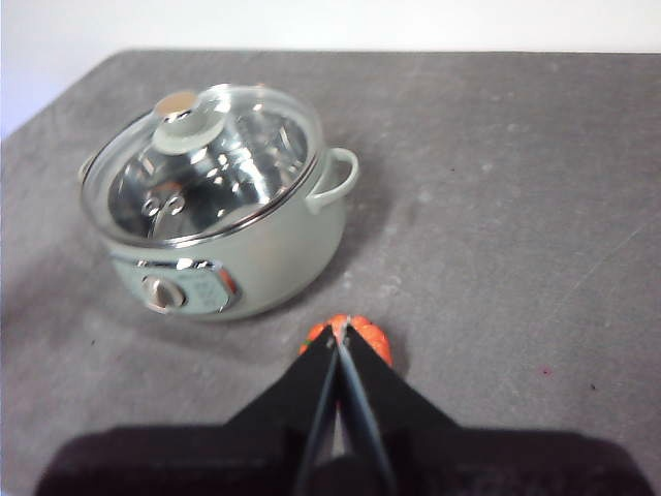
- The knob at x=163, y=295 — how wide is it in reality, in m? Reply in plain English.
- In reality, the knob at x=163, y=295 is 0.038 meters wide.
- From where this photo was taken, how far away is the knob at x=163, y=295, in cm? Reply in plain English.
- Measured from the camera, the knob at x=163, y=295 is 41.2 centimeters away.
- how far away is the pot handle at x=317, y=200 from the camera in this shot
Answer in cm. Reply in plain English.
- The distance between the lens and the pot handle at x=317, y=200 is 41.5 centimeters.
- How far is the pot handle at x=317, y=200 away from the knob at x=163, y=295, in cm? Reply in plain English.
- The actual distance between the pot handle at x=317, y=200 and the knob at x=163, y=295 is close to 15.9 centimeters.
